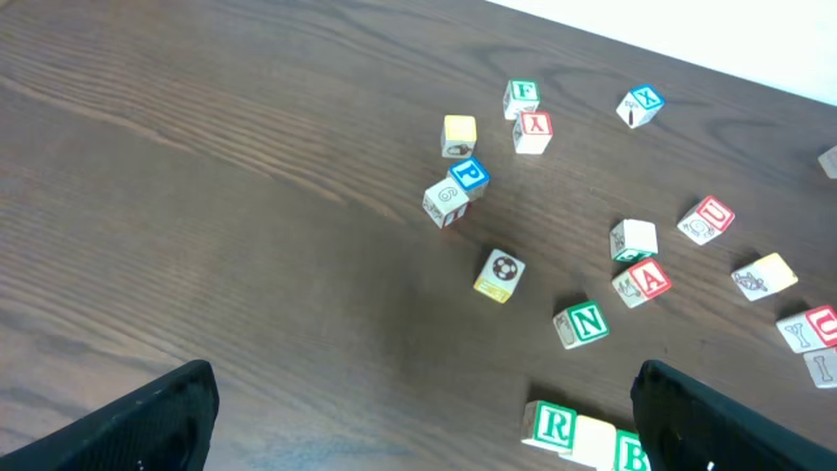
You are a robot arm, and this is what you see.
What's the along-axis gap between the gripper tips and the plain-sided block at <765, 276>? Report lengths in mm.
Projected onto the approach axis, the distance from the fingertips to the plain-sided block at <765, 276> comes to 253mm.
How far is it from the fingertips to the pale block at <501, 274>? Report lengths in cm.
The distance separating the pale block at <501, 274> from the fingertips is 26.8cm.
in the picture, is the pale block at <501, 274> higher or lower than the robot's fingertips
The pale block at <501, 274> is higher in the picture.
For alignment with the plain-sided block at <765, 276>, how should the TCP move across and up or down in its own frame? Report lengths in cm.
To center the plain-sided block at <765, 276> on the tool axis, the gripper moves 30.9cm to the right and 12.7cm down.
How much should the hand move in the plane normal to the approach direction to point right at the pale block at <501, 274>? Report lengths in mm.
The alignment correction needed for the pale block at <501, 274> in gripper coordinates is 67mm to the right and 112mm down.
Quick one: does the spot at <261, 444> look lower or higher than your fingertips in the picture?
The spot at <261, 444> is lower in the picture.
